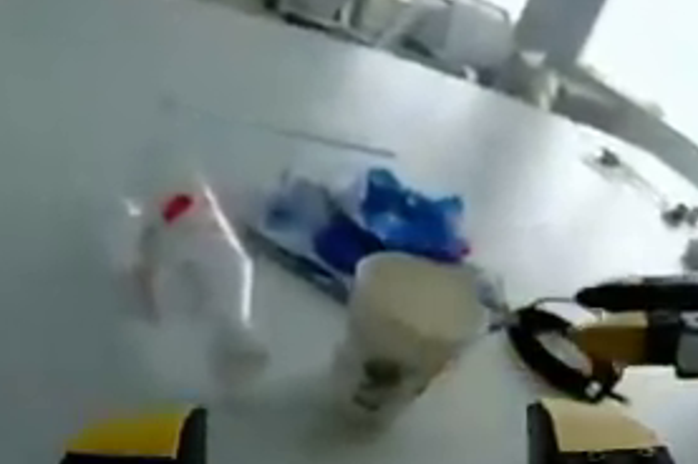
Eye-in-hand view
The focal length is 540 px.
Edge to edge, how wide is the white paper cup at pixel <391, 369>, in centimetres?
roughly 5.7 cm
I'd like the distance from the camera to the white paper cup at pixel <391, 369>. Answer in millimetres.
Its depth is about 259 mm.
